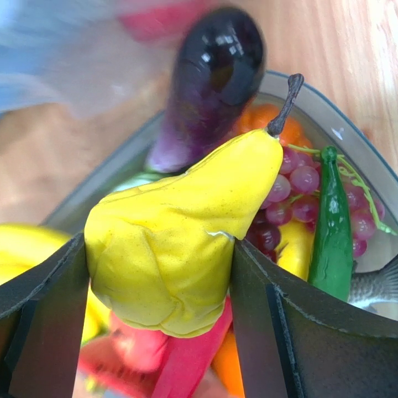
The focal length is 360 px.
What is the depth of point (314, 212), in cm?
24.4
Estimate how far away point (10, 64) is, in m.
0.31
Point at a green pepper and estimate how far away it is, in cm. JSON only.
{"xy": [333, 233], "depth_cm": 22.2}
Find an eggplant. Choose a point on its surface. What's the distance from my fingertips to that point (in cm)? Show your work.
Where the fingertips would meet: pixel (162, 248), depth ≈ 14.9 cm
Eggplant: pixel (213, 84), depth ≈ 16.8 cm
Forward = object depth − fingertip depth = 16.8 − 14.9 = 1.9 cm
Right of the fingertips ≈ 2.4 cm
Down from the fingertips ≈ -7.5 cm
Total distance = √(forward² + right² + down²) = √(1.9² + 2.4² + (-7.5)²) = 8.1 cm
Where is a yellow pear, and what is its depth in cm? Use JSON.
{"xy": [179, 233], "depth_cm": 12.9}
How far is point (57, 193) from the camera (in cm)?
42.5
